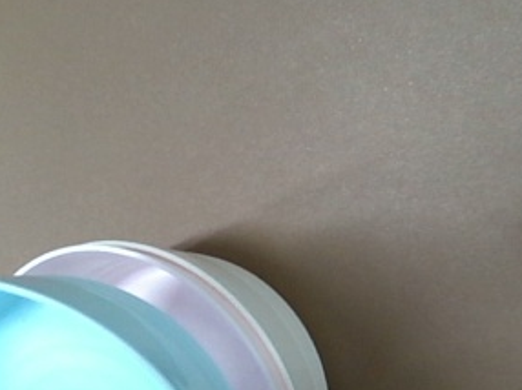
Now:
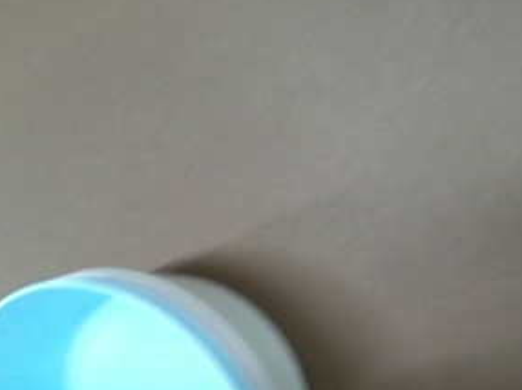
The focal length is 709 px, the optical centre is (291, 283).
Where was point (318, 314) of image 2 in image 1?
[343, 293]
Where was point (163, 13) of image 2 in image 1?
out of view
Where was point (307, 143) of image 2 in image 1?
[333, 109]
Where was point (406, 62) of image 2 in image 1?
[440, 19]
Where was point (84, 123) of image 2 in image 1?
[99, 93]
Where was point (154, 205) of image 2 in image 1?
[170, 178]
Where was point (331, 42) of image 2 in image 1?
[359, 0]
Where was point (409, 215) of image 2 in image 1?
[442, 185]
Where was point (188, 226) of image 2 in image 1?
[206, 201]
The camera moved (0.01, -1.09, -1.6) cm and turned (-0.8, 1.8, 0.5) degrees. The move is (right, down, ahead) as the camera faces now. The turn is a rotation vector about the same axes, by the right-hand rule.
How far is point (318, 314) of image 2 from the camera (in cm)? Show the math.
Same point in image 1: (343, 293)
Lens distortion: small
With the camera's turn undone = (343, 293) rotated by (0.8, -1.8, -0.5) degrees = (321, 283)
Shift in y = 283 − 314 = -31 px
Pixels from centre = 283 − 283 = 0 px
Depth = (focal length × move down − pixels from centre × move ahead) / shift = (709 × (-1.09) − 0 × (-1.6)) / (-31) = (-772.81 − 0) / (-31) = -772.81 / (-31) = 24.9 cm
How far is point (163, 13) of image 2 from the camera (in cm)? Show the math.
Same point in image 1: out of view, so can't triangulate
Depth ≈ 25.0 cm
